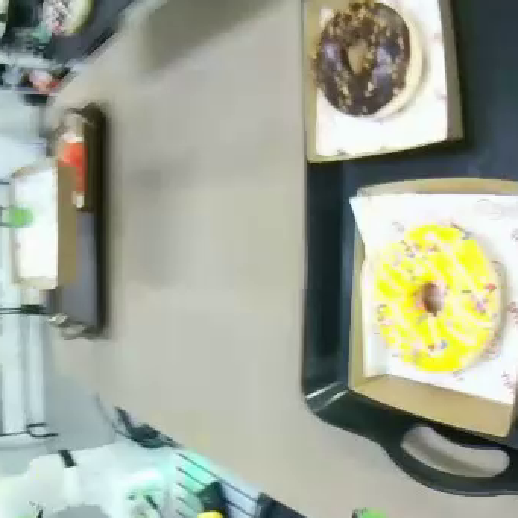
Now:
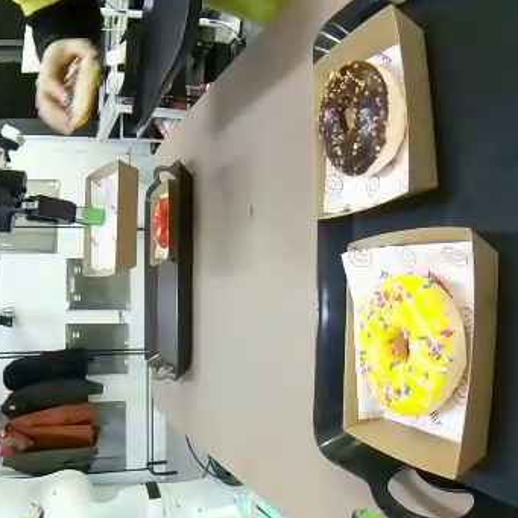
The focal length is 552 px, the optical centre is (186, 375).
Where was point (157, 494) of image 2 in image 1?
[71, 462]
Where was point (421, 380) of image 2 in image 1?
[462, 336]
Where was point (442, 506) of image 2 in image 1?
[467, 464]
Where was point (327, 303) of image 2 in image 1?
[316, 254]
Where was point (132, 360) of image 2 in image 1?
[6, 320]
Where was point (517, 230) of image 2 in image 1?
out of view
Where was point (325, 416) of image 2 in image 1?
[316, 375]
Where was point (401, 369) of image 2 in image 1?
[434, 324]
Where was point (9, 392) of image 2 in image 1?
out of view
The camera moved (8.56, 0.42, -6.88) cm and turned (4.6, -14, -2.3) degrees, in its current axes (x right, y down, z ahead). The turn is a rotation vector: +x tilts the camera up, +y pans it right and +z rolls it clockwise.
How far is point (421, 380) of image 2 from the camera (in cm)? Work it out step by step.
In image 1: (462, 336)
Lens distortion: too large to triangulate
Depth ≈ 32.0 cm
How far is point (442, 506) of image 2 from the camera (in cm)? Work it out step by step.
In image 1: (467, 464)
Lens distortion: too large to triangulate
Depth ≈ 34.4 cm
